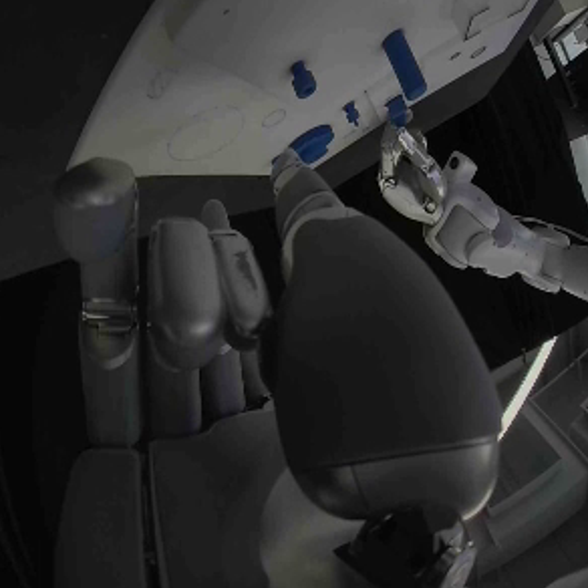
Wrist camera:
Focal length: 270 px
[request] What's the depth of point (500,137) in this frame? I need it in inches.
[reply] I'd estimate 50.4 in.
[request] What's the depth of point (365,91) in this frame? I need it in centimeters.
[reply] Estimated at 23.1 cm.
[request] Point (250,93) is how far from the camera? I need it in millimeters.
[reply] Its depth is about 151 mm.
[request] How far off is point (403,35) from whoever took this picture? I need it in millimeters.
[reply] Estimated at 134 mm.
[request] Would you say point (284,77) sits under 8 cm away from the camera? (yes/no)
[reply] No.
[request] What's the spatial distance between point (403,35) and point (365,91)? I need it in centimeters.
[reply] I get 10.1 cm.
